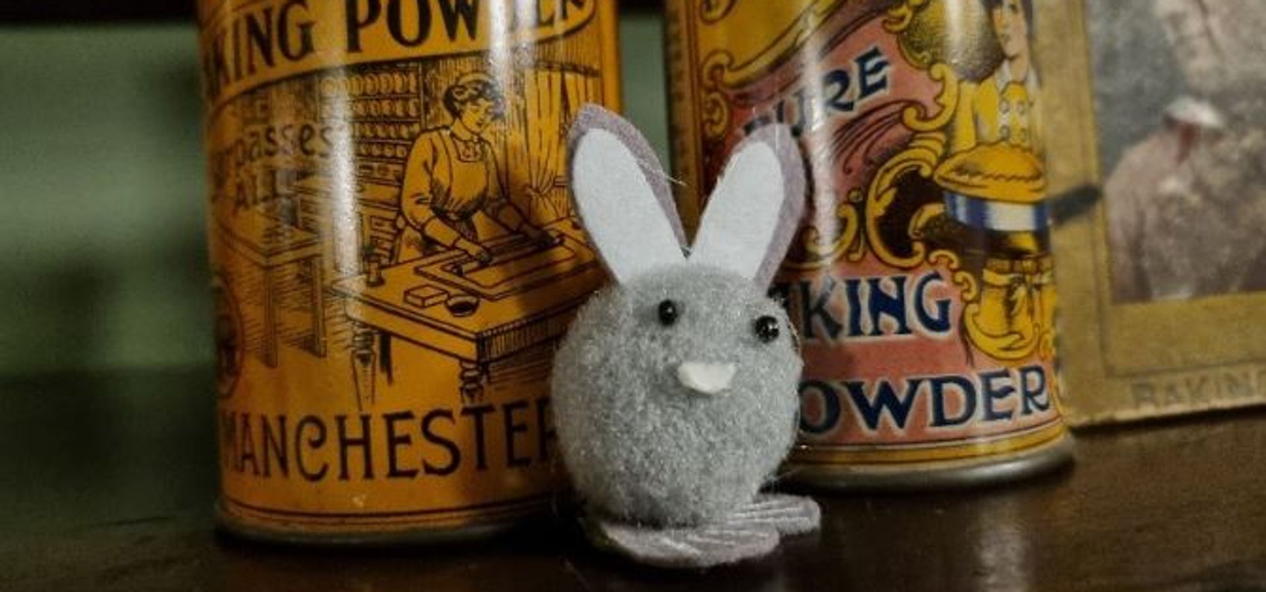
Q1. Please tell me how long the gray felt bunny at pixel <681, 352> is. Round it. Tell me briefly.
A1. around 0.06 metres

Q2. Does a 0.02 metres opening suffice to grasp the gray felt bunny at pixel <681, 352> across its width? Yes or no?
A2. no

Q3. From the camera, how far is the gray felt bunny at pixel <681, 352>? Round it. Tell me briefly.
A3. Estimated at 0.27 metres.

